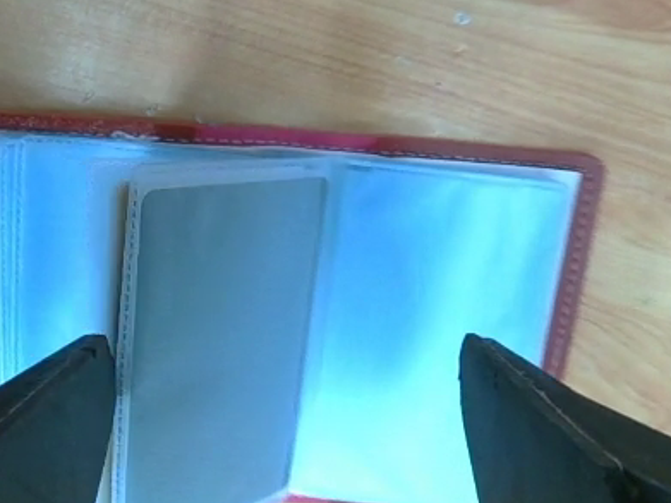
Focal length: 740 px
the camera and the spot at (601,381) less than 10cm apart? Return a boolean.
False
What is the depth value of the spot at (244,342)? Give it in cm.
About 17.0cm
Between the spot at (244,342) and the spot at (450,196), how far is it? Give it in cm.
About 6.1cm
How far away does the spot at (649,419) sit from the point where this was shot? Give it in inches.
About 8.4in
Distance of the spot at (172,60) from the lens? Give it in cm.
About 17.1cm
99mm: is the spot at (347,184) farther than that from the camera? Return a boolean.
True
